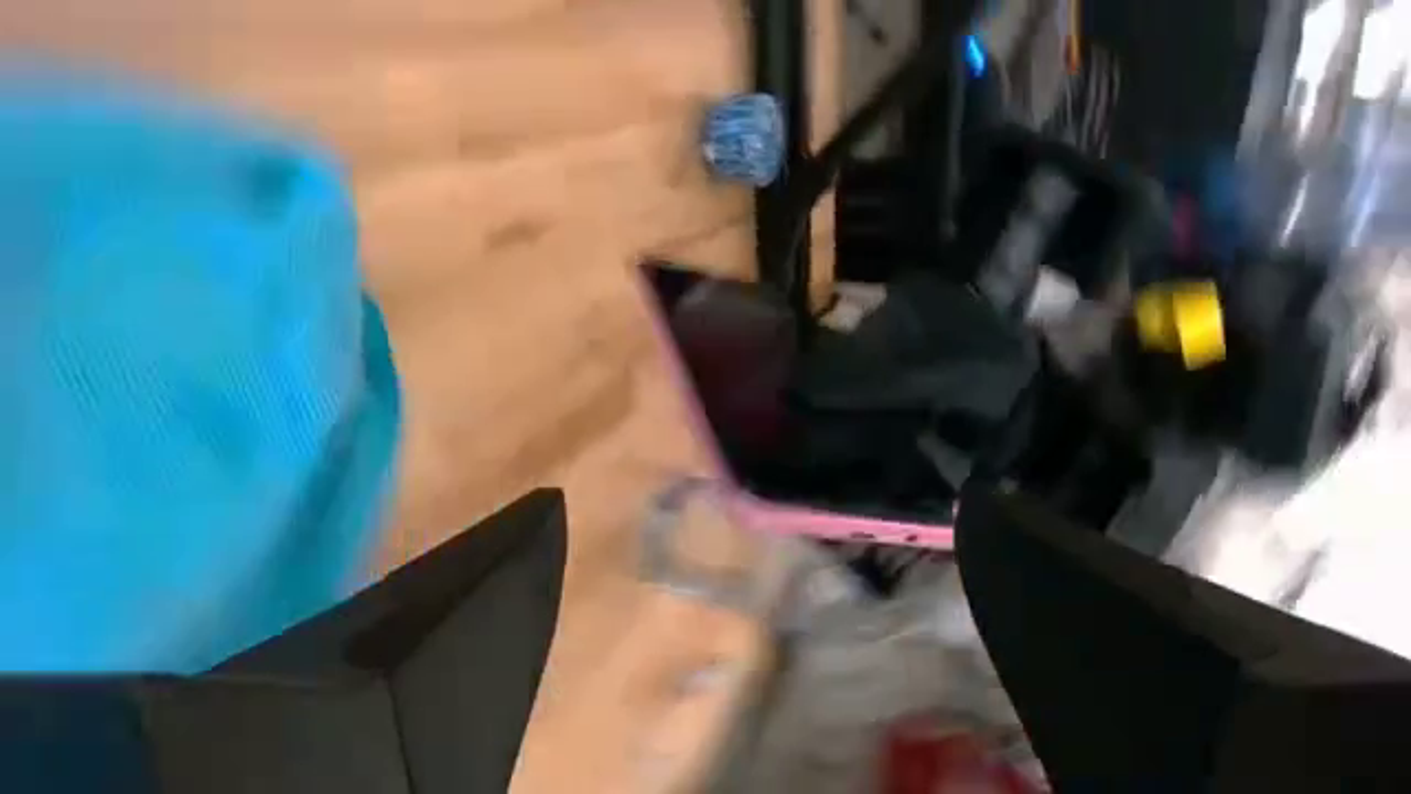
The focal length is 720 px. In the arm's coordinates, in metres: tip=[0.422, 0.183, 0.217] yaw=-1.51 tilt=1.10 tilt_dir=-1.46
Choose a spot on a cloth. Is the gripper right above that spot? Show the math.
Cloth: at (179, 378)
Spot straight below the gripper: (143, 369)
Gap right in the picture ≈ 0.008 m
Gap up in the picture ≈ -0.003 m
Picture right, in the arm's axes = (cos(yaw), sin(yaw)) = (cos(-1.51), sin(-1.51)) = (0.061, -0.998)
Picture up, in the arm's axes = (-sin(yaw), cos(yaw)) = (0.998, 0.061)
Move = gap right * picture right + gap up * picture up = 0.008 * (0.061, -0.998) + (-0.003) * (0.998, 0.061) = (-0.003, -0.008) m
Target = tip + move = (0.422, 0.183) + (-0.003, -0.008) = (0.419, 0.175) m
Length of the move = sqrt((-0.003)^2 + (-0.008)^2) = 0.009 m
Lined up (within 0.02 m)? 0.009 < 0.02, so yes
